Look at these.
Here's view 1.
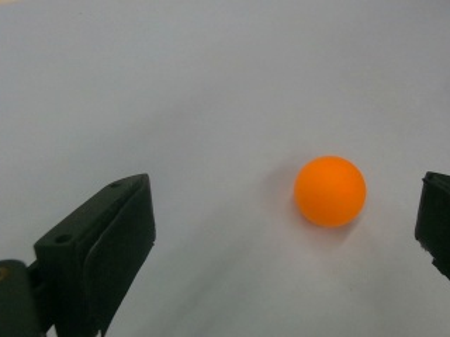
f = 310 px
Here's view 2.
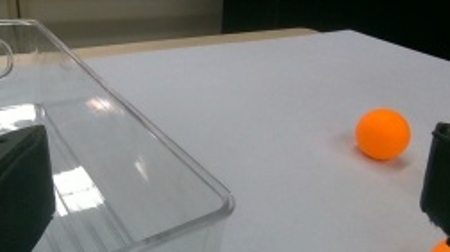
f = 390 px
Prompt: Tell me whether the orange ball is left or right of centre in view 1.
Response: Right.

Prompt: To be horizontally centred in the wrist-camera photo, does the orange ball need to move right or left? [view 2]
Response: Left.

